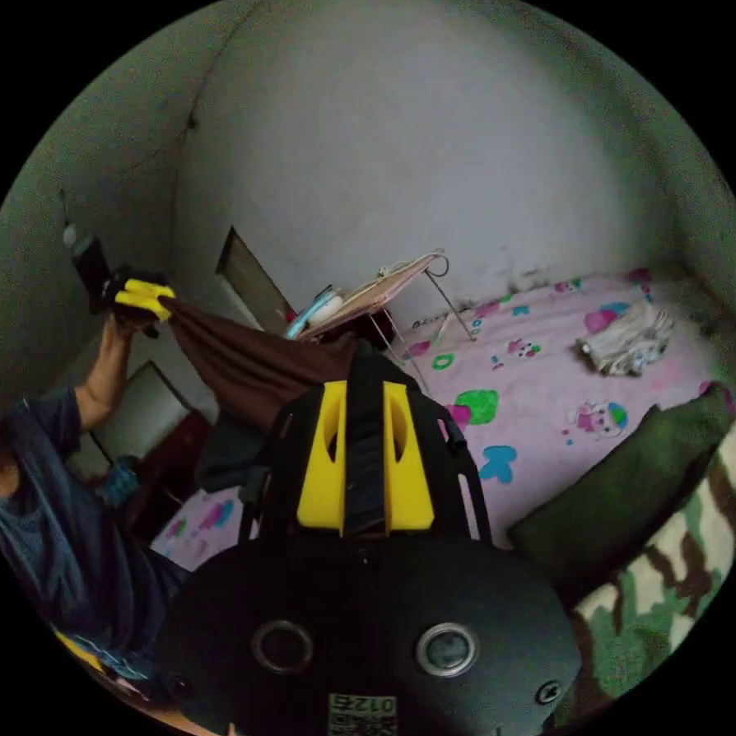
Estimate the camera's range to point (192,300).
Options: 5.213 m | 2.982 m
Answer: 2.982 m
What's the spatial distance between point (319,195) and point (533,200)?
Options: 0.489 m | 0.689 m | 0.971 m | 1.368 m
Answer: 0.971 m
Given point (319,195) and point (533,200), return the one farther from the camera.
Options: point (319,195) | point (533,200)
Answer: point (319,195)
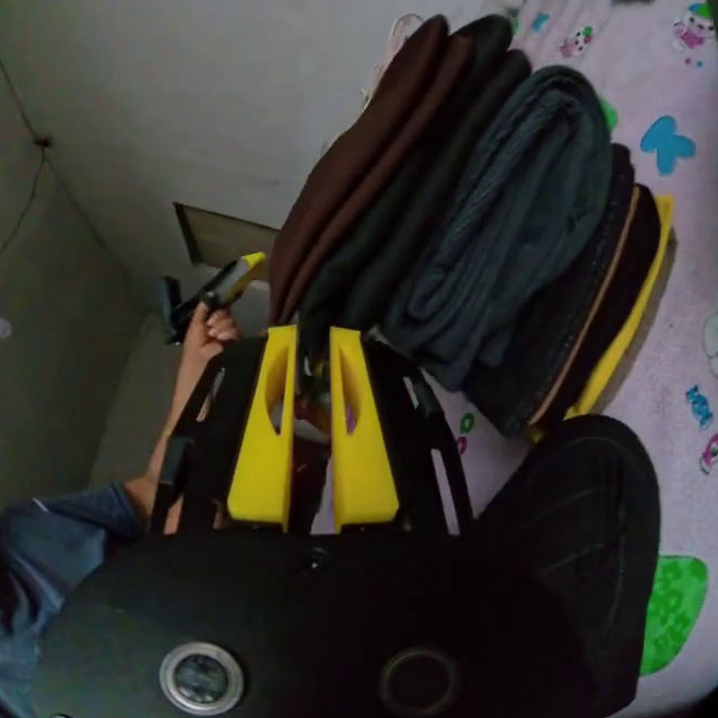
Estimate the camera's range to point (145,224).
Options: 0.938 m | 3.368 m | 1.778 m | 6.381 m
Answer: 1.778 m
What's the spatial distance between point (452,175) and point (145,145)?
Options: 1.769 m | 3.418 m | 6.605 m | 12.765 m
Answer: 1.769 m
Given point (455,305) and point (226,152), return the one farther from the camera.
Options: point (455,305) | point (226,152)
Answer: point (226,152)
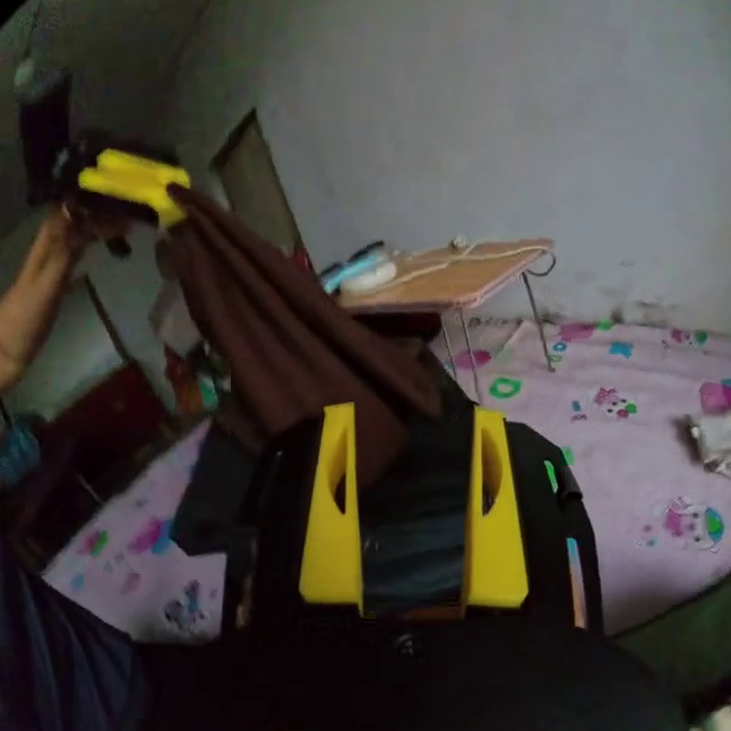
Estimate the camera's range to point (533,205).
Options: 0.501 m | 1.297 m | 0.806 m | 0.311 m
Answer: 0.806 m
What's the spatial distance between point (499,404) and point (667,228)?
Options: 0.135 m | 0.397 m | 0.680 m | 0.231 m
Answer: 0.680 m
Given point (194,569) and point (149,366), return the one farther from the camera.
Options: point (194,569) | point (149,366)
Answer: point (149,366)
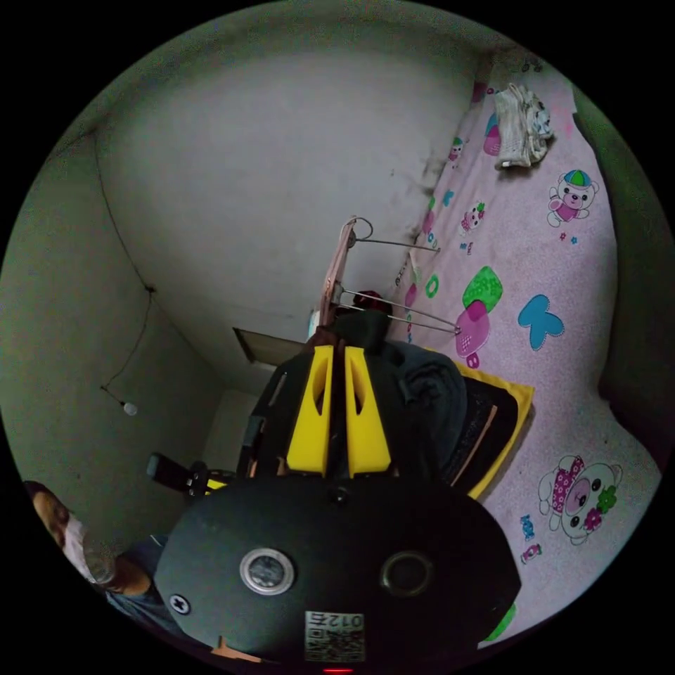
Estimate the camera's range to point (211,436).
Options: 3.255 m | 2.071 m
Answer: 3.255 m
What's the spatial distance between point (220,305) and point (187,317)?
Options: 0.709 m | 0.428 m | 0.259 m
Answer: 0.709 m
Given point (187,317) and point (264,295), return the one farther from the camera.
Options: point (264,295) | point (187,317)
Answer: point (187,317)
